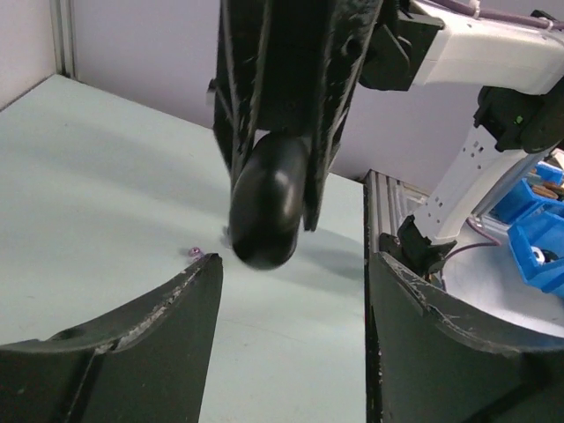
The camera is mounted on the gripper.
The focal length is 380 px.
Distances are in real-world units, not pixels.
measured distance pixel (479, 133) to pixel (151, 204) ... 51 centimeters.
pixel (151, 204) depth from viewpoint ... 65 centimeters.
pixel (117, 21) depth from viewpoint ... 77 centimeters.
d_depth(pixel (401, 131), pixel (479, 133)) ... 38 centimeters.
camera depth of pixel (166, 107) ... 89 centimeters.
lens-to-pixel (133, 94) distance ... 88 centimeters.
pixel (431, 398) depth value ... 7 centimeters.
